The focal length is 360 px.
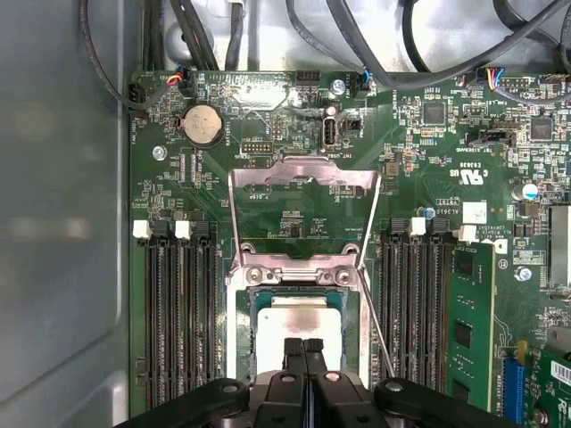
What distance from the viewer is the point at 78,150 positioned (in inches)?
5.75

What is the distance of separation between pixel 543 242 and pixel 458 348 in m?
0.07

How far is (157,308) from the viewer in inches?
7.34

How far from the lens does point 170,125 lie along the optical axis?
188 millimetres

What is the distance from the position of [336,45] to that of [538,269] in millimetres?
166

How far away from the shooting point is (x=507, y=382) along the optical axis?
18.7 centimetres

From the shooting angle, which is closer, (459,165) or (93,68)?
(93,68)

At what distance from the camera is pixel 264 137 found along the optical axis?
18.8 centimetres

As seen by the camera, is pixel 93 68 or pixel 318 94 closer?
pixel 93 68

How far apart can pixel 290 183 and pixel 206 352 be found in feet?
0.33

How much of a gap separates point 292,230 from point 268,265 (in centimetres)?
2.2

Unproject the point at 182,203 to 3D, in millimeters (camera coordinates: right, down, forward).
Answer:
(-54, -8, 188)

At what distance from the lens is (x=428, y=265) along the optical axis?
0.606 feet

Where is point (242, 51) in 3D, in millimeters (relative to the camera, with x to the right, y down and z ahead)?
(-24, -96, 202)

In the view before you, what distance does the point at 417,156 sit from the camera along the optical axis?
7.41 inches

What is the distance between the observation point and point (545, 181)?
188 mm

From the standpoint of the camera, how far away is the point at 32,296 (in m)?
0.12

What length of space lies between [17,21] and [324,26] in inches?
5.82

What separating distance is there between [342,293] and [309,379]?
0.07 m

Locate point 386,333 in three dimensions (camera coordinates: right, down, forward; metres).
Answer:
(0.055, 0.061, 0.187)

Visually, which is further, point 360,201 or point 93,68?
point 360,201
